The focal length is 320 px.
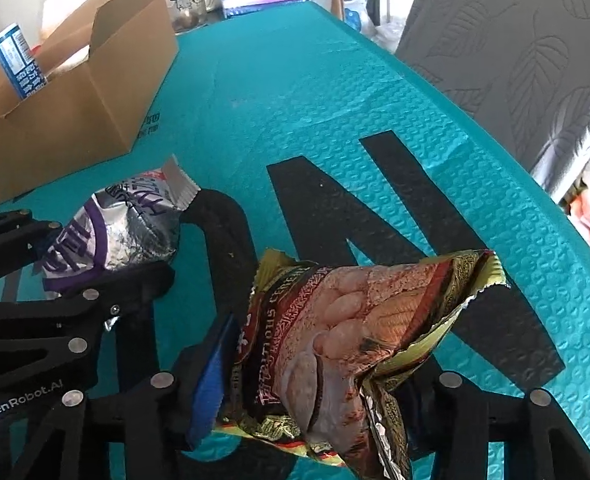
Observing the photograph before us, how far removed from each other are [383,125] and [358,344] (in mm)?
166

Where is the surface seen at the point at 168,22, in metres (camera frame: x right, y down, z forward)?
(-0.163, -0.273, 0.313)

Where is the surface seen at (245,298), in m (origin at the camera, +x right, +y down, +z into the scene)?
(-0.023, 0.026, 0.142)

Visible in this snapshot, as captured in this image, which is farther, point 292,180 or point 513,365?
point 292,180

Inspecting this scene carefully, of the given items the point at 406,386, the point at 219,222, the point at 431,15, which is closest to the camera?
the point at 406,386

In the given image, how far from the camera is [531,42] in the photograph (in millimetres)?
246

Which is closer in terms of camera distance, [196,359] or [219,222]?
[196,359]

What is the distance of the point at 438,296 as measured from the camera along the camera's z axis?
0.071 meters

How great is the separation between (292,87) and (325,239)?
156mm

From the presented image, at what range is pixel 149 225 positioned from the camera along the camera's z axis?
5.07 inches

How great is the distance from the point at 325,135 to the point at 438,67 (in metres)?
0.337

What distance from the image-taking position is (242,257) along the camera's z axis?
0.510 feet

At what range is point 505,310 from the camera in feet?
0.364

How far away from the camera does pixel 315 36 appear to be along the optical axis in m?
0.310

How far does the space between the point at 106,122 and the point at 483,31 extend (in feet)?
1.498

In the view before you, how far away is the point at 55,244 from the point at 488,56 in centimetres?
48.0

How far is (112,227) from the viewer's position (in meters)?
0.122

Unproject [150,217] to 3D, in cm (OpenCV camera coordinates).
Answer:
(-6.3, -1.0, 12.8)

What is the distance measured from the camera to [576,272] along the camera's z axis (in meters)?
0.110

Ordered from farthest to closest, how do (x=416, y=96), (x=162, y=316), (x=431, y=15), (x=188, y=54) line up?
(x=431, y=15)
(x=188, y=54)
(x=416, y=96)
(x=162, y=316)

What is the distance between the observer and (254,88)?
25.3 centimetres

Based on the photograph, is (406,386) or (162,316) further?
(162,316)

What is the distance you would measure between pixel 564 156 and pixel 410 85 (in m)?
0.201
